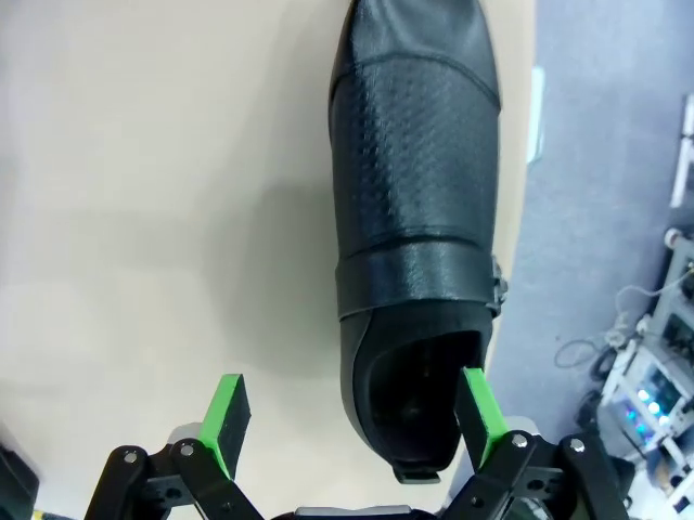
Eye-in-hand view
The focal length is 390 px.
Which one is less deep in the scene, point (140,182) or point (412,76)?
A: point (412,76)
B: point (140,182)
A
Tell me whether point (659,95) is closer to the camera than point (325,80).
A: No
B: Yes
A
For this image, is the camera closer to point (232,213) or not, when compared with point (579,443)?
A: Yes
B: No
B
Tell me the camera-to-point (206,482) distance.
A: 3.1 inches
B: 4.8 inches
A
